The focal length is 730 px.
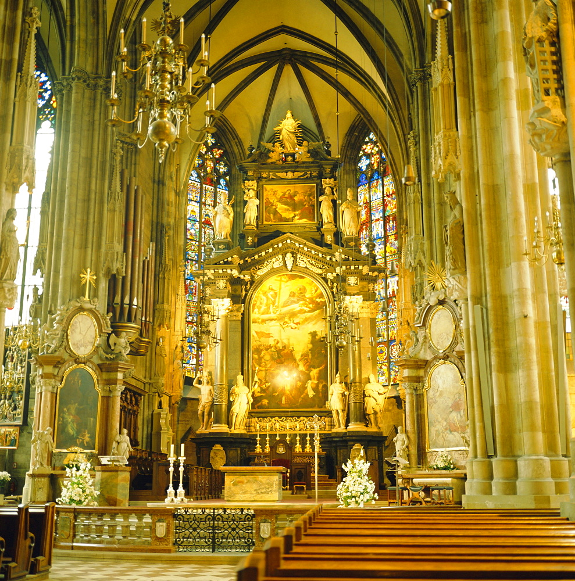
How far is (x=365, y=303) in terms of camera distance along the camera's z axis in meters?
25.0

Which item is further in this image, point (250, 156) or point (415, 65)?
point (250, 156)

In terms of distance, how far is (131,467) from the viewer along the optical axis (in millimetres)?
18641

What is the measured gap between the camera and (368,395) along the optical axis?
2366 cm

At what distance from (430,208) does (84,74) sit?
9835 mm

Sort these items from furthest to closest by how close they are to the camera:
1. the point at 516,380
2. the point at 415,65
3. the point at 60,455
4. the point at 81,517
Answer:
the point at 415,65 > the point at 60,455 > the point at 81,517 > the point at 516,380

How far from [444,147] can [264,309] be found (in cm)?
1401

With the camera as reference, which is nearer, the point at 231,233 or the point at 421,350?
the point at 421,350

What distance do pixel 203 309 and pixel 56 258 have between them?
4639 millimetres

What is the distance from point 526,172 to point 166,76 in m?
5.32

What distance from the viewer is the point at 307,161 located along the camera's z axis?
1070 inches

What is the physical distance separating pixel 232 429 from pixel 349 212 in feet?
27.7

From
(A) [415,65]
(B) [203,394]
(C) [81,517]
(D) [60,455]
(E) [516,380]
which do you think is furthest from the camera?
(B) [203,394]

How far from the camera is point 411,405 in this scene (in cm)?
1752

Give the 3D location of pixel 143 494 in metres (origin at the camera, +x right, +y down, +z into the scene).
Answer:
(-3.72, 5.28, 18.95)

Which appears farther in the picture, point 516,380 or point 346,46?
point 346,46

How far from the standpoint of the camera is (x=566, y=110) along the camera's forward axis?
6.77 metres

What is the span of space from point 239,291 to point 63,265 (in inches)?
335

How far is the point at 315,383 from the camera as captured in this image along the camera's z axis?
81.3 feet

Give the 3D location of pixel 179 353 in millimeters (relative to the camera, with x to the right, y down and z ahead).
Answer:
(-3573, 2095, 24281)

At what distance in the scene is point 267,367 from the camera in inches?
987

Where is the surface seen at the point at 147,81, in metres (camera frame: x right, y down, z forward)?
(-1.81, -2.71, 9.48)

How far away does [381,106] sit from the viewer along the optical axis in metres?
25.8
